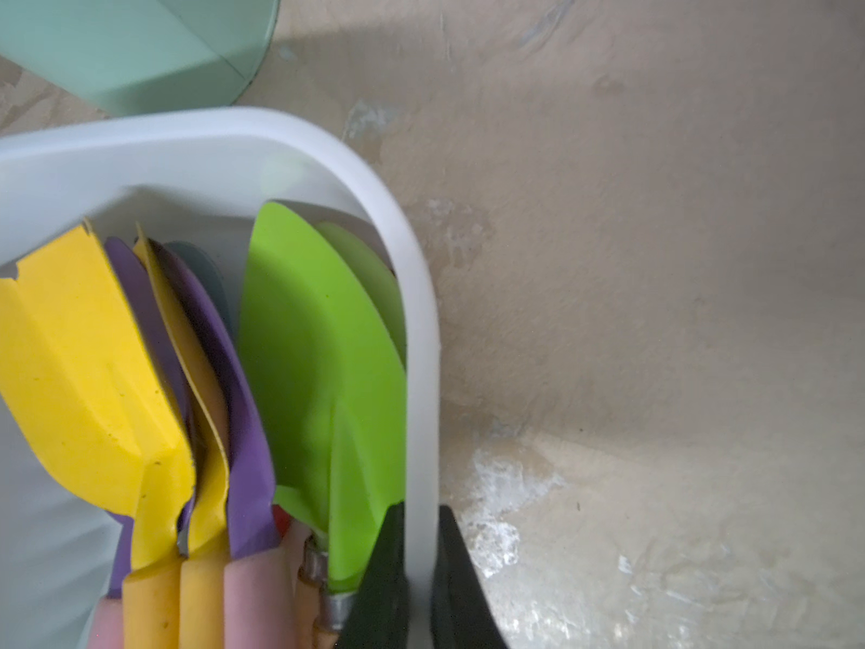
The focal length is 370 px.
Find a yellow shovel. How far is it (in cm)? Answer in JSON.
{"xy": [51, 325], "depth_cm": 11.7}
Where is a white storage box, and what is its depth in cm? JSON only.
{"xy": [8, 546], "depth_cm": 12.9}
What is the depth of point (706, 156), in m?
0.123
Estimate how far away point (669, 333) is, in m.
0.124
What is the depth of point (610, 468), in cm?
12.7
